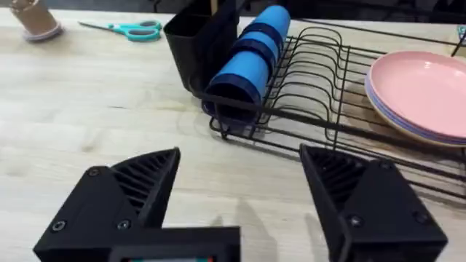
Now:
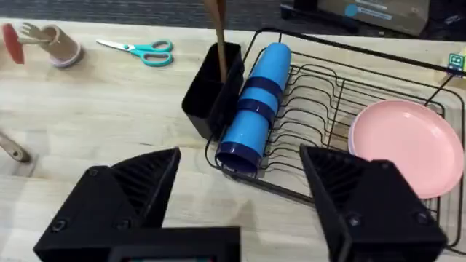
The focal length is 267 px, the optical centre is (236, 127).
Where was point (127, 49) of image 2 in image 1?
[112, 27]
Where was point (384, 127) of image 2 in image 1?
[404, 80]
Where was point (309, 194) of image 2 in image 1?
hidden
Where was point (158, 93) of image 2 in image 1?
[140, 63]
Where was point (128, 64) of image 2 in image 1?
[109, 41]
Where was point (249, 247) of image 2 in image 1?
[246, 219]
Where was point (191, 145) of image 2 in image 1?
[174, 108]
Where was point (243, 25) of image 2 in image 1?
hidden
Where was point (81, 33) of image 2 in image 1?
[64, 18]
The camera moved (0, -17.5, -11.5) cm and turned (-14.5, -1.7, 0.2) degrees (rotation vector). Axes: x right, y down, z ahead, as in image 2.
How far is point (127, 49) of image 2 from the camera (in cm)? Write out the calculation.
Match in image 1: (112, 27)
Lens distortion: small
Without the rotation = (112, 27) rotated by (14.5, 1.7, -0.2) degrees = (104, -57)
Shift in y = -57 - 49 = -106 px
Pixels from centre = -57 - 127 = -184 px
Depth = (focal length * move down - pixels from centre * move ahead) / shift = (267 * (-17.5) - (-184) * (-11.5)) / (-106) = (-4672.5 - 2116) / (-106) = -6788.5 / (-106) = 64.0 cm
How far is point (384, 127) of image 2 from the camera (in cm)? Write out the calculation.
Match in image 1: (404, 80)
Lens distortion: small
Without the rotation = (404, 80) rotated by (14.5, 1.7, -0.2) degrees = (430, 3)
Shift in y = 3 - 127 = -124 px
Pixels from centre = 3 - 127 = -124 px
Depth = (focal length * move down - pixels from centre * move ahead) / shift = (267 * (-17.5) - (-124) * (-11.5)) / (-124) = (-4672.5 - 1426) / (-124) = -6098.5 / (-124) = 49.2 cm
